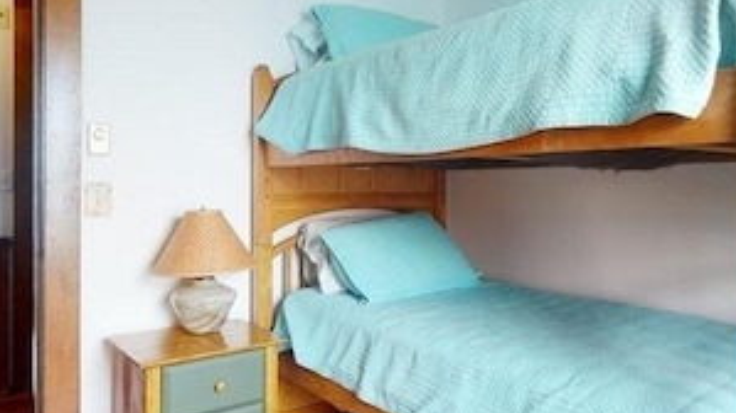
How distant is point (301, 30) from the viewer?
2.60 meters

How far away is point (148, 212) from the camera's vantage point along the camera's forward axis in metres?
2.31

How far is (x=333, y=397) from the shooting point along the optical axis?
2.14 meters

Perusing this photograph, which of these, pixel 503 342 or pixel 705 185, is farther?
pixel 705 185

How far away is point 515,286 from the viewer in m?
2.63

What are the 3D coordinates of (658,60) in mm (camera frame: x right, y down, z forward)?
(550, -276, 1046)

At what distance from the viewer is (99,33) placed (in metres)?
2.16

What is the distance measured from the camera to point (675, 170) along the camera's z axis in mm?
2098

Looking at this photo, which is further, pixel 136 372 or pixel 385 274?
pixel 385 274

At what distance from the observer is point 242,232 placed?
8.35ft

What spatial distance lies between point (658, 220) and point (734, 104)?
1271 mm

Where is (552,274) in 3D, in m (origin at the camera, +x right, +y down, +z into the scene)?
(0.84, 0.30, 2.57)

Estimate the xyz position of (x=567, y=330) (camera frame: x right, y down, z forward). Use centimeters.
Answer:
(64, 39, 182)

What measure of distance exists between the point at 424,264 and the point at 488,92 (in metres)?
1.17

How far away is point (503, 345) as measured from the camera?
1.65 meters

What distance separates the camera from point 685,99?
39.3 inches

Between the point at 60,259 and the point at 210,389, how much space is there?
2.26 feet

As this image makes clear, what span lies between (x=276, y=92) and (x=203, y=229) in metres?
0.67

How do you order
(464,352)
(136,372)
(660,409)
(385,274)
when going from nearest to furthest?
(660,409), (464,352), (136,372), (385,274)

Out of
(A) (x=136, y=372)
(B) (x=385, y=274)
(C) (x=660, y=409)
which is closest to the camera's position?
(C) (x=660, y=409)

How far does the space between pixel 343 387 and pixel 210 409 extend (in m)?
0.44

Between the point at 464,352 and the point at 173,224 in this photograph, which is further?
the point at 173,224

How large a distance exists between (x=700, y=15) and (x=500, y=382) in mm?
954
